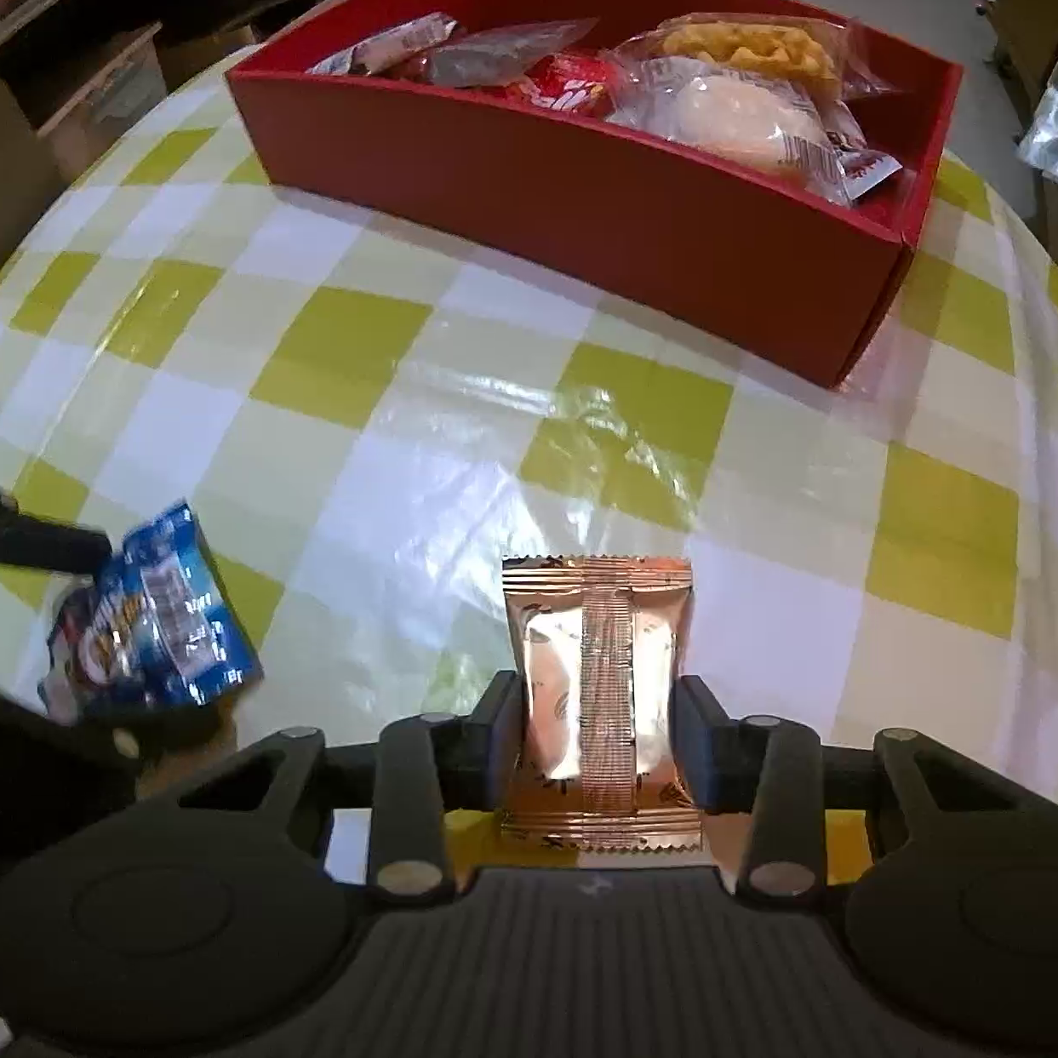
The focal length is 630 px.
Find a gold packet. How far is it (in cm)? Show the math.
Pixel: (596, 626)
Opposite edges: (601, 557), (602, 848)
Size in pixels = √((602 - 601)² + (848 - 557)²) = 291 px
Real size ≈ 6.8 cm
Depth = focal length × real size / size in pixels = 630 × 6.8 / 291 = 14.7 cm
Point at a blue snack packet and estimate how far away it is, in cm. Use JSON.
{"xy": [151, 637], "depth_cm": 15.4}
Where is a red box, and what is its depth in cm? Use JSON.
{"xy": [790, 276], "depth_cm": 15.9}
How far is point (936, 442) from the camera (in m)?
0.191
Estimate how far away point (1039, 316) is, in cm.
24.3
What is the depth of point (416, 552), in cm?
18.0
